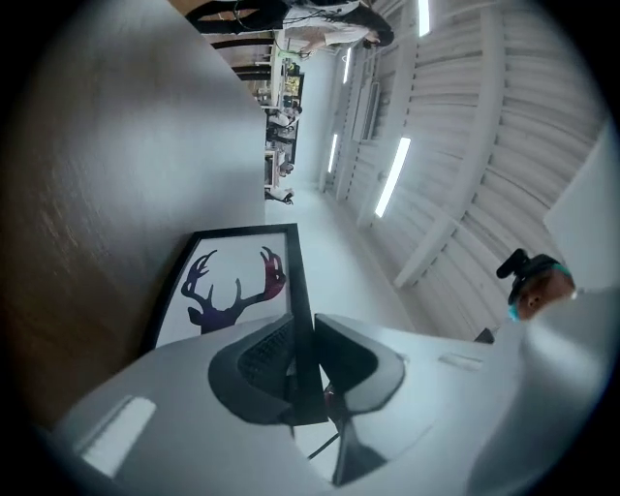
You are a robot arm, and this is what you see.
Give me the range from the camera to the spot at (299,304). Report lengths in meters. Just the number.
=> 0.12
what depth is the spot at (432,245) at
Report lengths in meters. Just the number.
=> 1.23
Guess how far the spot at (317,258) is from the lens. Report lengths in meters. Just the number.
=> 2.04
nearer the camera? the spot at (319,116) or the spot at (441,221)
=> spot at (441,221)
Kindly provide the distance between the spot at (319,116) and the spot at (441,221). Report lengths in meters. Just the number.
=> 4.45
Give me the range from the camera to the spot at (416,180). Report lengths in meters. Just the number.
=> 1.65
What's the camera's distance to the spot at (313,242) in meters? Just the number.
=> 2.29
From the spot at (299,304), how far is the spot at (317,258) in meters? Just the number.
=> 1.93
